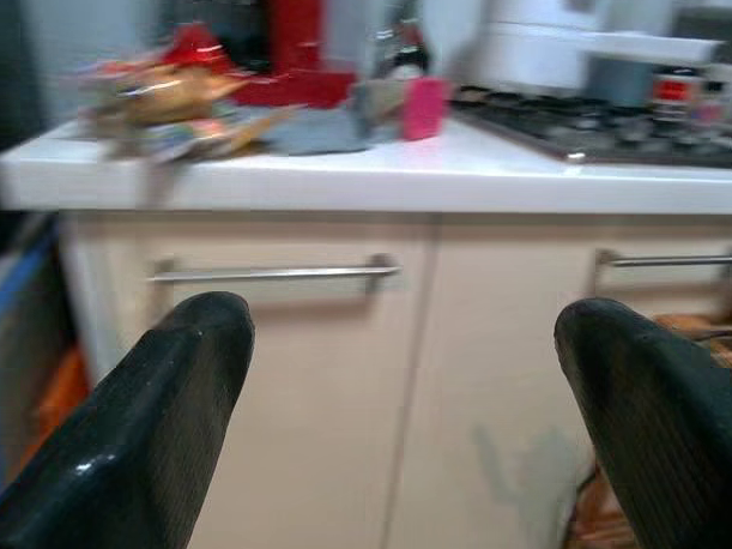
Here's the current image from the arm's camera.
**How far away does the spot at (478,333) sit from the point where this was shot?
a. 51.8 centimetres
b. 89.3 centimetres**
a.

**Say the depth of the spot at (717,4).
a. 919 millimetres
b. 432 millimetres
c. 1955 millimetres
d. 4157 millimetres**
a.

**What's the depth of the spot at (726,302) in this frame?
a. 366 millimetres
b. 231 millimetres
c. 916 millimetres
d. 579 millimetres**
d.

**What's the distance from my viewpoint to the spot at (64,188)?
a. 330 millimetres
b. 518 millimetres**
a.

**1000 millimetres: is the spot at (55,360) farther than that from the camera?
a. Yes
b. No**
b.

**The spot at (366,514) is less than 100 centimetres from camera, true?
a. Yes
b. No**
a.

